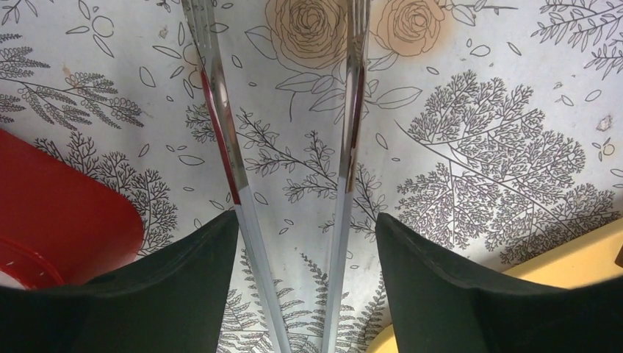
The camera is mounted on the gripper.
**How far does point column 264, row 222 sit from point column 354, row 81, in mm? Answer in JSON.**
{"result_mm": 78}

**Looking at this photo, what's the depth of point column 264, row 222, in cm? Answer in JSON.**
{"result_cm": 15.4}

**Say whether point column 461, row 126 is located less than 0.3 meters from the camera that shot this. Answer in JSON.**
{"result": true}

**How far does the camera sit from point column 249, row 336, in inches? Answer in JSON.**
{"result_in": 6.8}

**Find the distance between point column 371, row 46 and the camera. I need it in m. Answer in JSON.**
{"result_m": 0.133}

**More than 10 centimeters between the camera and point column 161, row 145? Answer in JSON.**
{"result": true}

